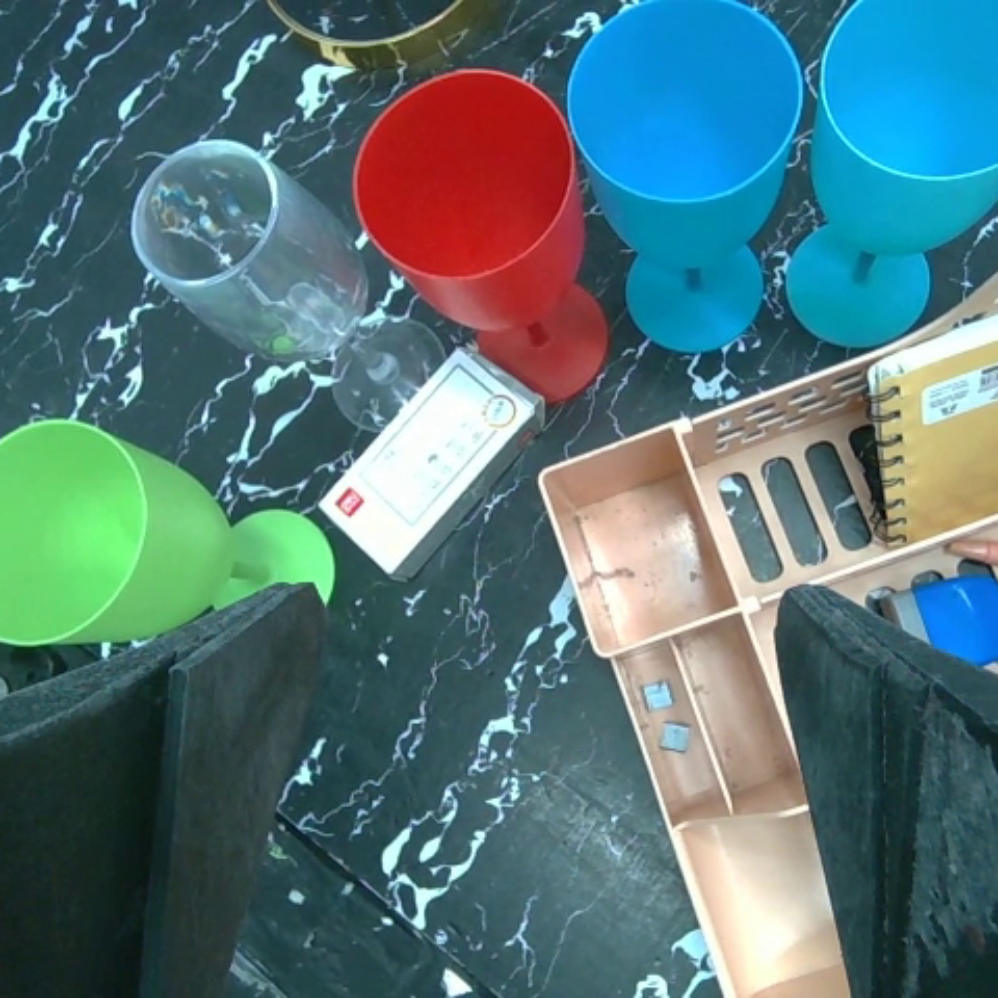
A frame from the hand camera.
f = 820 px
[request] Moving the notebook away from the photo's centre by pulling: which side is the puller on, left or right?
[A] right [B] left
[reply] [A] right
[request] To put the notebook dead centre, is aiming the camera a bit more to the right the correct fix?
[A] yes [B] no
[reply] [A] yes
